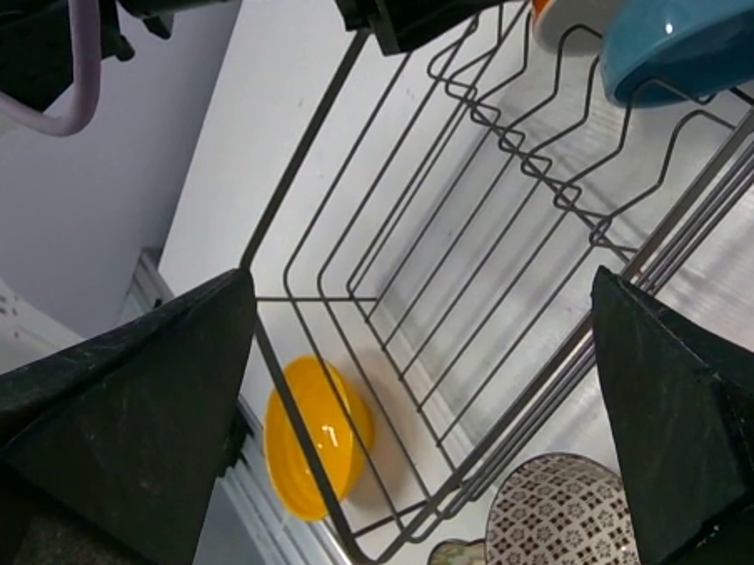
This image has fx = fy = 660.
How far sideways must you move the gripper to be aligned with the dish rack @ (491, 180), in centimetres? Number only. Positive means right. 3.8
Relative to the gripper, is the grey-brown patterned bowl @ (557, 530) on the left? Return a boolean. False
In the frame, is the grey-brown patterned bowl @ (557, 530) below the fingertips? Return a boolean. True
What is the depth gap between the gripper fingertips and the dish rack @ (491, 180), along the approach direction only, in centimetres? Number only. 23.8
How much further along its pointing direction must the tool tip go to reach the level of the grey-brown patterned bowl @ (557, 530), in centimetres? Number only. 1.7
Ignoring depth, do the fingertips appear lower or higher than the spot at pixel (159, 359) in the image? Higher
